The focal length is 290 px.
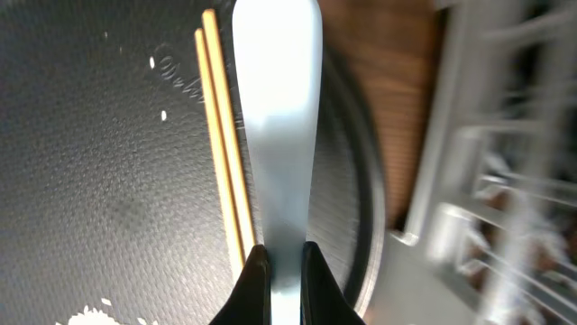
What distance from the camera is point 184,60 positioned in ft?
0.658

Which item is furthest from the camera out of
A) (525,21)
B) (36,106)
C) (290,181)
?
(36,106)

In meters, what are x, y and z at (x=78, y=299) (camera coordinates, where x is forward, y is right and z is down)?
(0.221, -0.158, 0.106)

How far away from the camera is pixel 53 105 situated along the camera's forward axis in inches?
8.04

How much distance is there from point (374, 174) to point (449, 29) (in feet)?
0.366

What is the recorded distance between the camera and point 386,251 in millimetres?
208

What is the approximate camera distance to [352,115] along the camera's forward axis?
20.5 centimetres

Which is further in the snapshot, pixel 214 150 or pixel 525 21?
pixel 214 150

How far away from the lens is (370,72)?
20.2cm

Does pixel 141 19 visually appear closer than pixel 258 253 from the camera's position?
No

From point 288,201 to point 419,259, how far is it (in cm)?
12.2

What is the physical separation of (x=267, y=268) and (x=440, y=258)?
116 mm

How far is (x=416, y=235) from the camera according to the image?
6.85 inches

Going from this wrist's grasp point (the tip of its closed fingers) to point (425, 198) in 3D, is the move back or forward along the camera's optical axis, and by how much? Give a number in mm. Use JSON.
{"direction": "forward", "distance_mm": 75}

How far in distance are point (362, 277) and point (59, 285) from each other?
0.752ft

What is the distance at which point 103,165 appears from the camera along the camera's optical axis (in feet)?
0.686

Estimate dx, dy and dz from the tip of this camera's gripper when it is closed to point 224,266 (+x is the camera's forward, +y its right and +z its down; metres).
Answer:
(0.123, -0.045, 0.044)

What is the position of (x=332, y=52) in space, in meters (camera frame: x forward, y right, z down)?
(0.201, 0.032, -0.074)

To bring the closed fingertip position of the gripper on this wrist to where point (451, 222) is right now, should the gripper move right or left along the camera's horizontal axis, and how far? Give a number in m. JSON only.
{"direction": "right", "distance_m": 0.085}

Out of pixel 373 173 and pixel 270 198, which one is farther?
pixel 373 173

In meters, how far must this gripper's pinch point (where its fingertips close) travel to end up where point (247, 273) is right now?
0.022

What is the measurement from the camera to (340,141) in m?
0.206

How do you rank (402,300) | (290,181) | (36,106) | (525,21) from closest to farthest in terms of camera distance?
(290,181) < (525,21) < (402,300) < (36,106)

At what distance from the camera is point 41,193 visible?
0.695ft

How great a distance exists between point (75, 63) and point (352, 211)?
22.1cm

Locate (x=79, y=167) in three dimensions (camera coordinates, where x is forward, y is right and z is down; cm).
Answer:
(20.9, -14.9, 0.5)

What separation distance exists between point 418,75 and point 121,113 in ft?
0.688
